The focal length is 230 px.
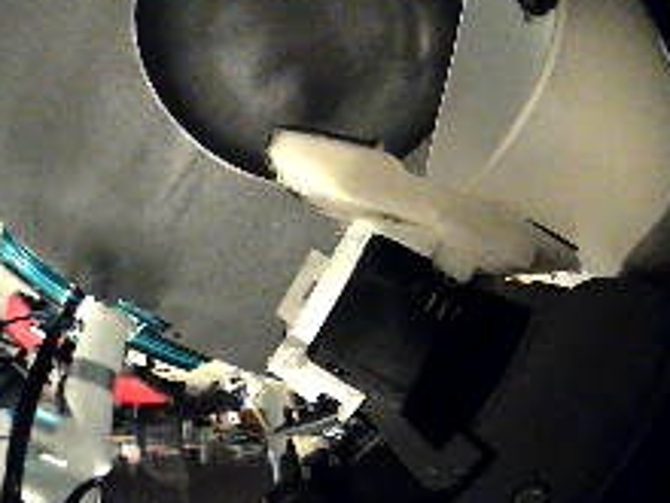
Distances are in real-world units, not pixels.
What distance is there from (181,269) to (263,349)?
0.692 feet

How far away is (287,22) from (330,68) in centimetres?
5.7

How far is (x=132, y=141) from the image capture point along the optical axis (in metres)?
0.153

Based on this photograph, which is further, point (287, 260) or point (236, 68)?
point (287, 260)

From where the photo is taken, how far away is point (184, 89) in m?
0.122

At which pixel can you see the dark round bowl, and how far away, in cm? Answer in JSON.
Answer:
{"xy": [293, 10], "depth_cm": 13.6}

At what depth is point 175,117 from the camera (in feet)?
0.371

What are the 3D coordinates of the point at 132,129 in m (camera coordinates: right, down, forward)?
(-0.184, -0.110, 0.147)

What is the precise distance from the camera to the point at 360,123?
0.667 feet

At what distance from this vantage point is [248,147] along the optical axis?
16.2 cm

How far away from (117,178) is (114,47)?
0.435 ft

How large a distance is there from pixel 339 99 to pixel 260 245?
18.1 cm

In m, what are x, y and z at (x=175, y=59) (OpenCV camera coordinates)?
(-0.112, -0.140, 0.110)

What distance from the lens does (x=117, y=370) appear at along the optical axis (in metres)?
0.315

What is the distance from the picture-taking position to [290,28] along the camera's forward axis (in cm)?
14.6

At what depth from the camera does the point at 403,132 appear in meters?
0.199

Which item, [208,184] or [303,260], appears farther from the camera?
[303,260]

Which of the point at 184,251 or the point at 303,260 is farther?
the point at 303,260

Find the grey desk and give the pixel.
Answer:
(59, 147)
